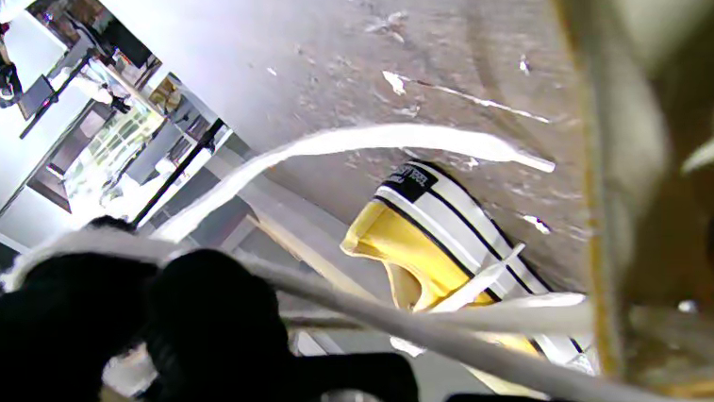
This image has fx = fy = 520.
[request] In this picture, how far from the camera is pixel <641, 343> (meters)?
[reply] 0.140 meters
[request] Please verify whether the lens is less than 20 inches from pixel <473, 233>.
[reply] Yep
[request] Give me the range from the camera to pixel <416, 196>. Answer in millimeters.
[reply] 297 millimeters
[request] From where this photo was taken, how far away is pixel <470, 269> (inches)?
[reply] 11.9 inches
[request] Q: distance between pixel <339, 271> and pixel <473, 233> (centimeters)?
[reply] 49.9 centimeters
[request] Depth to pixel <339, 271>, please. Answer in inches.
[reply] 30.8 inches
